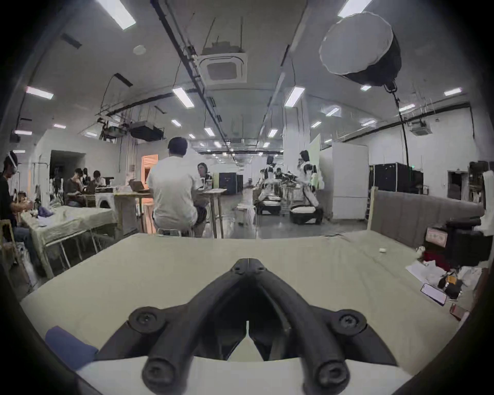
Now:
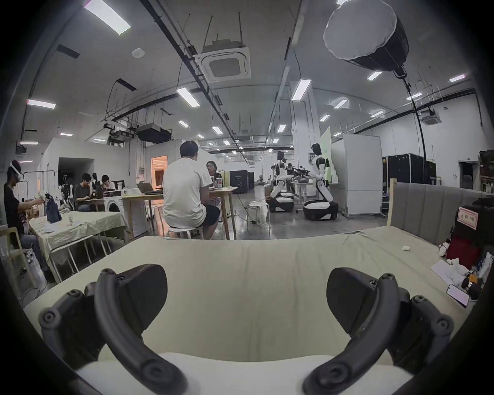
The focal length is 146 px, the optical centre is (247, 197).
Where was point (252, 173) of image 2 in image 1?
[241, 176]
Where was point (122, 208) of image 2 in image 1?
[113, 205]
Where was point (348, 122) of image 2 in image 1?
[339, 130]
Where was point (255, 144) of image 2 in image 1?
[246, 147]
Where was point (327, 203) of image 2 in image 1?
[313, 207]
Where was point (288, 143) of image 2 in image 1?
[278, 147]
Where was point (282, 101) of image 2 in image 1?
[275, 106]
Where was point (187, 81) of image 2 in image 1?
[184, 81]
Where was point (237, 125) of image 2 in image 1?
[229, 127]
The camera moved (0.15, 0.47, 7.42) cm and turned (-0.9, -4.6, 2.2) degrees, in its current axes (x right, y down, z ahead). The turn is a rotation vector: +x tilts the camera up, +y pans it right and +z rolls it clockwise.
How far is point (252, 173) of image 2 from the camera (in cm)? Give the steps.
Same point in image 1: (241, 176)
Lens distortion: small
With the camera's turn undone = (241, 176) rotated by (0.9, 4.6, -2.2) degrees = (252, 174)
Parallax in y = 174 - 173 = 1 px, too small to triangulate
Depth by eye ≈ 792.8 cm
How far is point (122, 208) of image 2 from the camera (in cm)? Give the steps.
Same point in image 1: (113, 205)
Lens distortion: too large to triangulate
Depth by eye ≈ 171.7 cm
